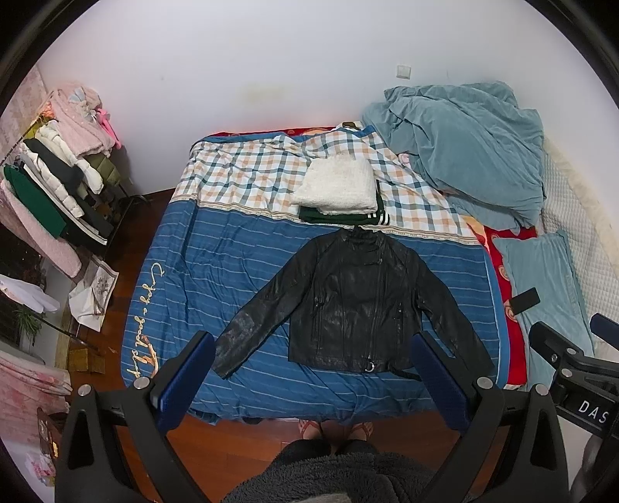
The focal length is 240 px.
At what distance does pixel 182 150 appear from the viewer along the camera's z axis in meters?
1.312

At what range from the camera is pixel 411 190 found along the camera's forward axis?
2.867 feet

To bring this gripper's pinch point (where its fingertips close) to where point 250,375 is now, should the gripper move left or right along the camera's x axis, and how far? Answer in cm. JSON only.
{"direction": "left", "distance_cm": 15.7}

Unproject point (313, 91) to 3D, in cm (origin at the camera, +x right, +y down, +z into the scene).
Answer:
(2.1, -89.2, 100.8)

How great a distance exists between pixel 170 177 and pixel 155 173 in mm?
142

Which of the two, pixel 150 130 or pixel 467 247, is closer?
pixel 467 247

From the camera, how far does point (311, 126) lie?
1196mm

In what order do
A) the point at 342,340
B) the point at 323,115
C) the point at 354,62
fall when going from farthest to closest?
the point at 323,115
the point at 354,62
the point at 342,340

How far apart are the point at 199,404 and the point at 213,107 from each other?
55.64 inches

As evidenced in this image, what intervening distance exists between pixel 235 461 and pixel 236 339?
717 millimetres

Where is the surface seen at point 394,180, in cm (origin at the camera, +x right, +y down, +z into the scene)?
(35.1, -33.8, 90.0)

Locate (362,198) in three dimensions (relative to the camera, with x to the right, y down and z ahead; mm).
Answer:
(174, -211, 747)

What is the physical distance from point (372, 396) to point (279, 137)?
1.186m

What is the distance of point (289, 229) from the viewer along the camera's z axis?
84.7 centimetres

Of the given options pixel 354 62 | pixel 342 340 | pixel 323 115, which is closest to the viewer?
pixel 342 340

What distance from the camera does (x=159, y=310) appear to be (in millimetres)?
694

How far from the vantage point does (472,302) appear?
0.639 meters

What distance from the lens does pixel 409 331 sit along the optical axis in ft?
1.996

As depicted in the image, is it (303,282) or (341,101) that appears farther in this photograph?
(341,101)

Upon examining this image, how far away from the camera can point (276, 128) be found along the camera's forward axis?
1214mm

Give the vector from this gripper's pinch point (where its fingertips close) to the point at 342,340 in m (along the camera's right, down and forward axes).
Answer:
(0.090, 0.172, 0.479)

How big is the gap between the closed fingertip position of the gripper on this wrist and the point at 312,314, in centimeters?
54.5

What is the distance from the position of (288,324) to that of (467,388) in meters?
0.611

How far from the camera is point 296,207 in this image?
89.1 cm

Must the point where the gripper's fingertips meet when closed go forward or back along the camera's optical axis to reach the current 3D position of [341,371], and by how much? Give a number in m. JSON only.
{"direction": "forward", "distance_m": 0.432}

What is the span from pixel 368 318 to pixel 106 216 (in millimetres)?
2091
